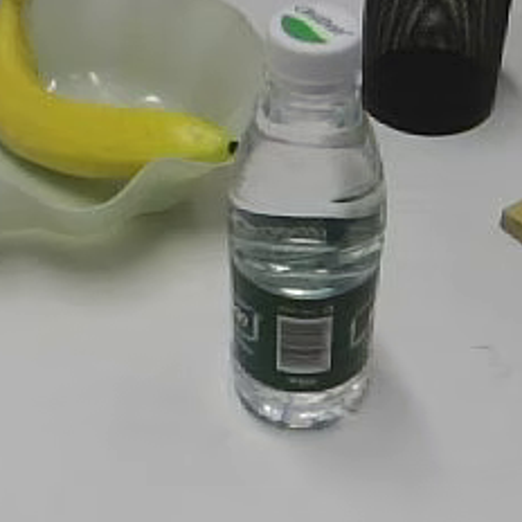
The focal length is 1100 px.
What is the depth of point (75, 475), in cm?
43.2
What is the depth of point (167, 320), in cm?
49.3
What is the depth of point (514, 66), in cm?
65.2
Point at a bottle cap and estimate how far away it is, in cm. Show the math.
Location: (313, 37)
Opposite edges: (268, 43), (358, 43)
Size in the image = 358 - 268 = 90 px
Actual size ~ 2.8 cm
Depth = focal length * actual size / size in the image = 1100 * 2.8 / 90 = 34.2 cm
